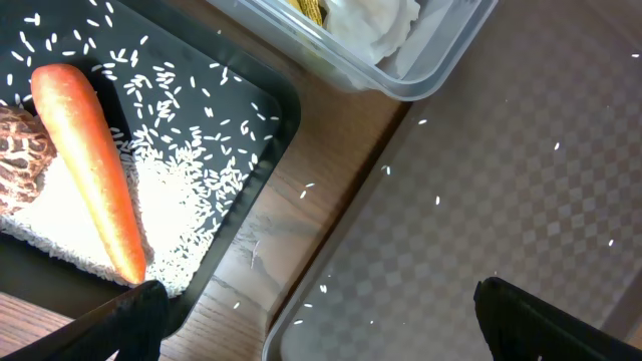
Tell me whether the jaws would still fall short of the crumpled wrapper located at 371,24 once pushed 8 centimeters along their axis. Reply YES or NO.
YES
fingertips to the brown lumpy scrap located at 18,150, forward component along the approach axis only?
10.2 centimeters
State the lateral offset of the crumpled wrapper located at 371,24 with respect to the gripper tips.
3.3 centimeters to the right
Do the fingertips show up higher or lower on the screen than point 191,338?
higher
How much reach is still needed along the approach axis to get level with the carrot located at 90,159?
10.6 centimeters
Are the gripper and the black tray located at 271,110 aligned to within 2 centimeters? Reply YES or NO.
NO
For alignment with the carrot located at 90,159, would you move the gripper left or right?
left
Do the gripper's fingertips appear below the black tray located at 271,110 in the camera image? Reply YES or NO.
YES
